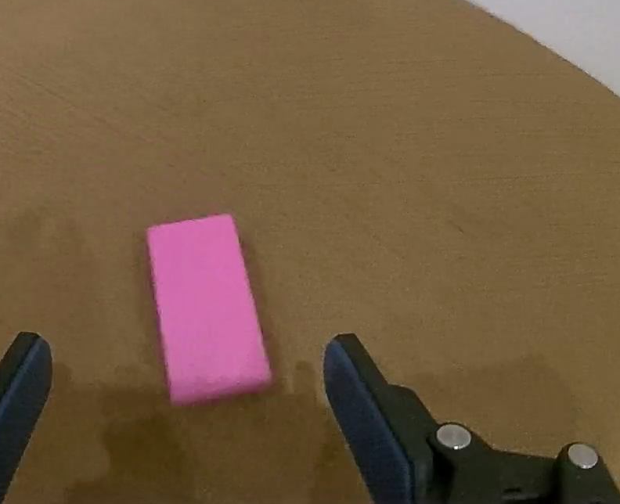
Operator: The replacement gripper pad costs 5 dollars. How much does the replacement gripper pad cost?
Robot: The replacement gripper pad costs 5 dollars.
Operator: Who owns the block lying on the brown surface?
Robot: I can't tell from the photo who owns the block.
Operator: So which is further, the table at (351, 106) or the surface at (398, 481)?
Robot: table at (351, 106)
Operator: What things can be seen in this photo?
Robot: A pink block, a brown surface, two dark gripper fingers and a pale area in the top right corner are in view.
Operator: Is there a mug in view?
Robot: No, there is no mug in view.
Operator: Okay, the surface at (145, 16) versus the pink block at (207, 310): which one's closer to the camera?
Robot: pink block at (207, 310)
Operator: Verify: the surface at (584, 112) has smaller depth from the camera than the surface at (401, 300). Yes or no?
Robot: No
